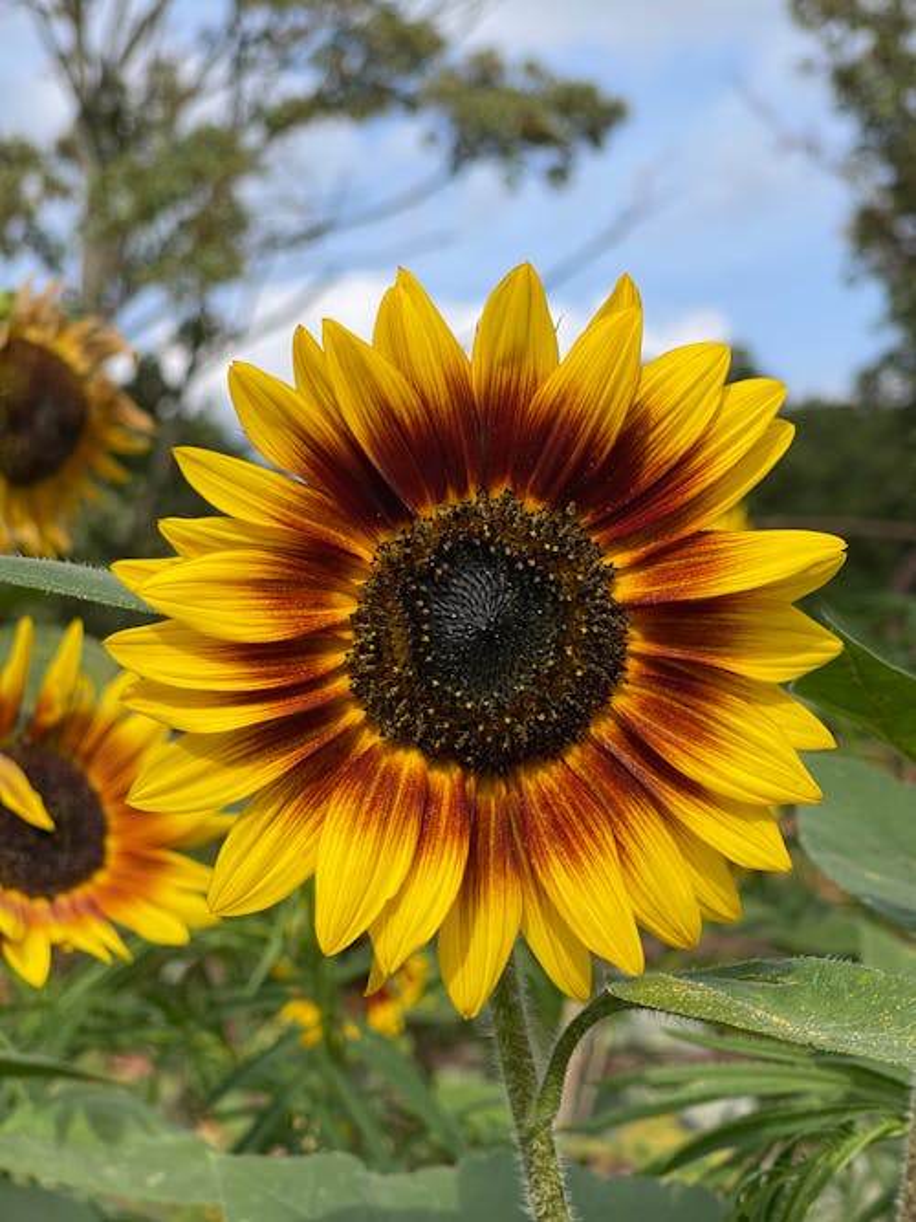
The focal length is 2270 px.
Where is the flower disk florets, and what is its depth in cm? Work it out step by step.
Location: (488, 634)
Opposite edges: (378, 726), (598, 546)
Size in the image = √((598 − 378)² + (726 − 546)²) = 284 px
True size ≈ 6.0 cm
Distance = focal length × true size / size in the image = 2270 × 6.0 / 284 = 48.0 cm
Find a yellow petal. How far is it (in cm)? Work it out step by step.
Location: (482, 909)
Opposite edges: (466, 1017), (501, 786)
Size in the image = √((501 − 466)² + (1017 − 786)²) = 234 px
True size ≈ 4.6 cm
Distance = focal length × true size / size in the image = 2270 × 4.6 / 234 = 44.6 cm
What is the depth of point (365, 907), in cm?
44.8
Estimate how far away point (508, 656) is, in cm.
48.7
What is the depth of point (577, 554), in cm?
48.2
